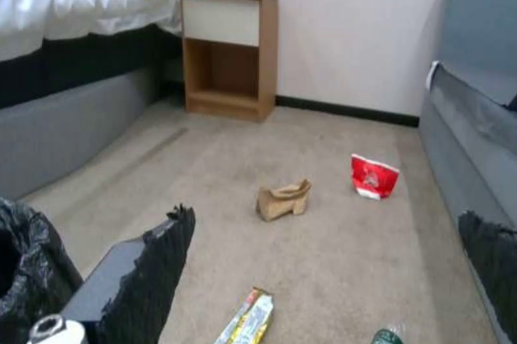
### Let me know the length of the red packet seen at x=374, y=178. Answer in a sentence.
The longest visible dimension of the red packet seen at x=374, y=178 is 5.6 in.

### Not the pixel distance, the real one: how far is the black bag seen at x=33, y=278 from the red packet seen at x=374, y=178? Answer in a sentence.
The segment joining the black bag seen at x=33, y=278 and the red packet seen at x=374, y=178 has a length of 37.1 in.

